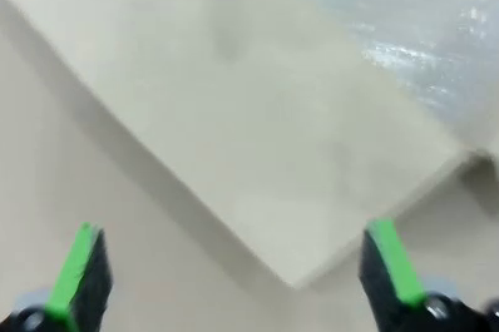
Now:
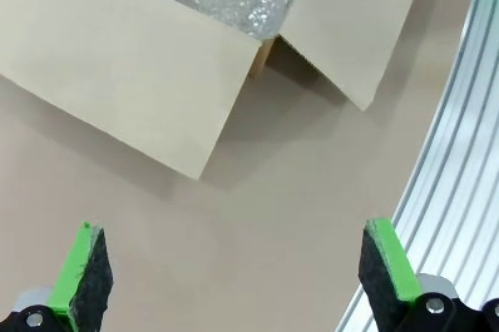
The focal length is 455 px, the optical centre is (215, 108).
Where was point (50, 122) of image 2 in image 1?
[114, 134]
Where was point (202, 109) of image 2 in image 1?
[336, 203]
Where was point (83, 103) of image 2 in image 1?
[165, 134]
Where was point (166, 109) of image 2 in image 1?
[283, 185]
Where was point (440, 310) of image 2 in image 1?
on the gripper
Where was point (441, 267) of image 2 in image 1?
out of view
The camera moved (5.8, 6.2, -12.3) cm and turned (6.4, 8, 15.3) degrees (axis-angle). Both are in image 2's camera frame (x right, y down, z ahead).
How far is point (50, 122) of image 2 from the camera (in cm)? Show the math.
Match in image 1: (114, 134)
Lens distortion: too large to triangulate
Depth ≈ 41.9 cm
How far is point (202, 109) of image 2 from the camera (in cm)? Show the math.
Match in image 1: (336, 203)
Lens distortion: small
With the camera's turn undone = (336, 203) rotated by (-6.4, -8, -15.3) degrees = (300, 226)
Parallax in y = 226 - 109 = 117 px
Pixels from centre = 226 - 108 = 118 px
Depth = (focal length * move down - pixels from centre * move ahead) / parallax = (455 * 6.2 - 118 * (-12.3)) / 117 = (2821 - (-1451.4)) / 117 = 4272.4 / 117 = 36.5 cm
